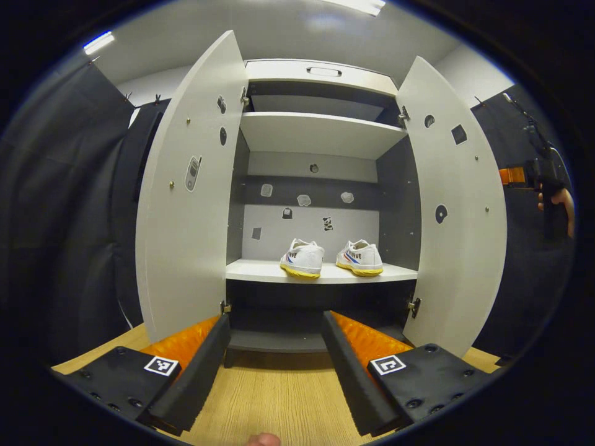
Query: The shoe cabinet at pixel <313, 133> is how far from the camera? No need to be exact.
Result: Somewhere near 0.55 m.
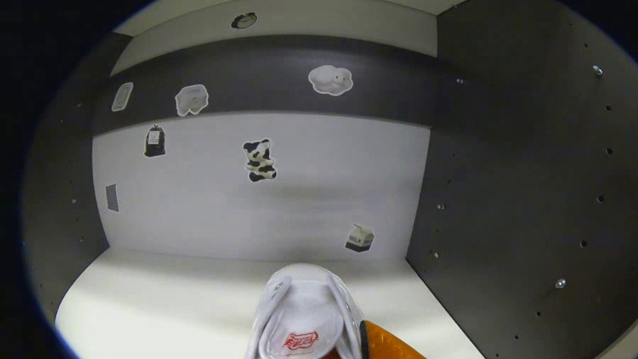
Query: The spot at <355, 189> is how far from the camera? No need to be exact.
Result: Somewhere near 0.27 m.
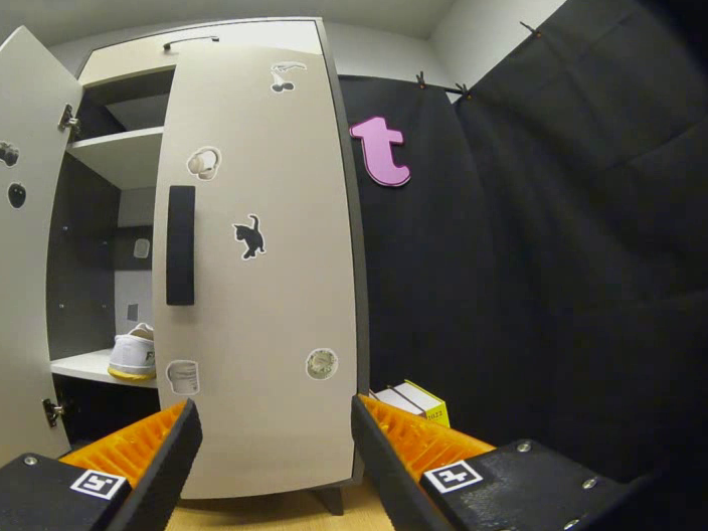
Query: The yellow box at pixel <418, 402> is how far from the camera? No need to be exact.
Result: Somewhere near 0.50 m.
